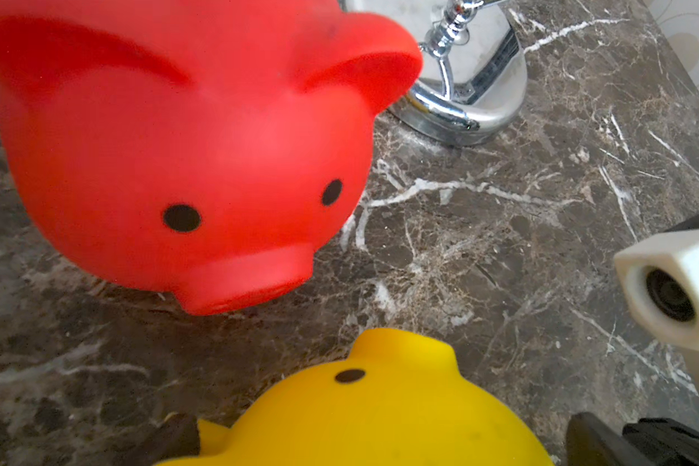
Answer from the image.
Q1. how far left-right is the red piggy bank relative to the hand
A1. Left: 3.6 cm.

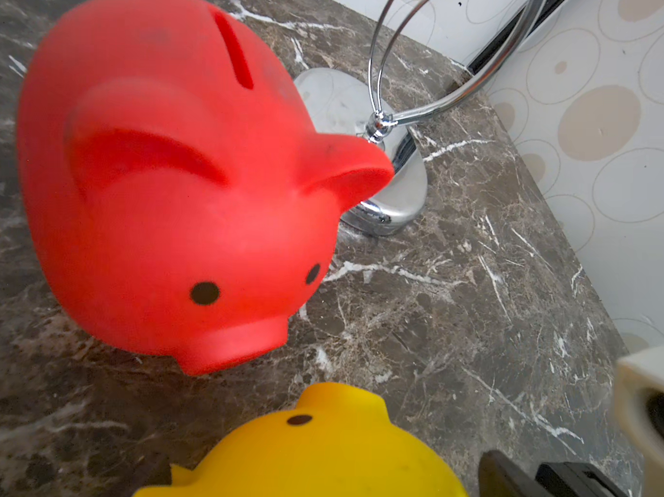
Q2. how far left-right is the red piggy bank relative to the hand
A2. Left: 3.0 cm.

